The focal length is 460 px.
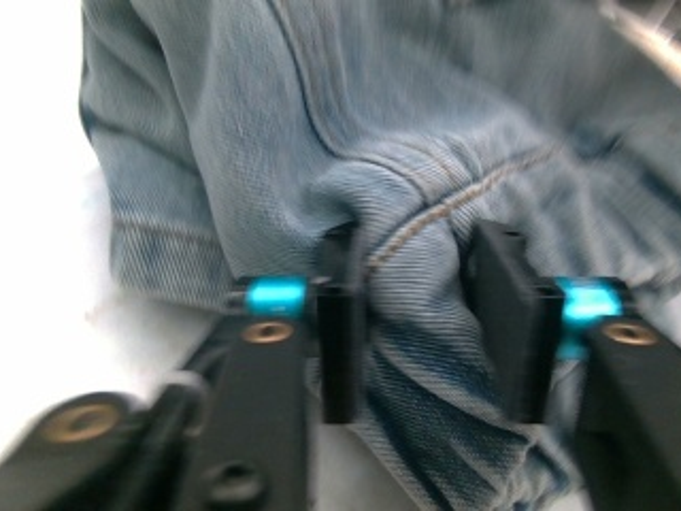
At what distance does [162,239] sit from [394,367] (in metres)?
0.06

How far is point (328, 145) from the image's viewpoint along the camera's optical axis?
0.11 metres

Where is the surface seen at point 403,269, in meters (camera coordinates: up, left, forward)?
(-0.003, -0.013, 0.093)

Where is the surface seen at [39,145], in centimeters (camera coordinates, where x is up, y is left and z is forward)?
(3.9, 10.8, 17.4)

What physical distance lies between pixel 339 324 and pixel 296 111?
5.2 cm

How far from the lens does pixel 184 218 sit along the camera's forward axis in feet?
0.38

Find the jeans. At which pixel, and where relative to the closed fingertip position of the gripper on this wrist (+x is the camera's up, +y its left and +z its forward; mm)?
(439, 118), offset (49, -11, 26)

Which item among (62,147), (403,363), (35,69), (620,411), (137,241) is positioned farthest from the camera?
(35,69)

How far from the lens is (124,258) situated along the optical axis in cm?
11.4

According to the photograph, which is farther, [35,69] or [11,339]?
[35,69]

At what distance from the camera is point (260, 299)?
85 mm

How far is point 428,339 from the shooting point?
0.09m

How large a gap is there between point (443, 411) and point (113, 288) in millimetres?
103

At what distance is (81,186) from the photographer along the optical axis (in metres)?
0.17

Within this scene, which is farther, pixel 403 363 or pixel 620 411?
pixel 403 363

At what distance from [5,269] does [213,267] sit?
0.07m

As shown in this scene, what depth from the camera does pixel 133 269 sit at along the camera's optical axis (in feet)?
0.38

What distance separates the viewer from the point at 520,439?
8.9cm
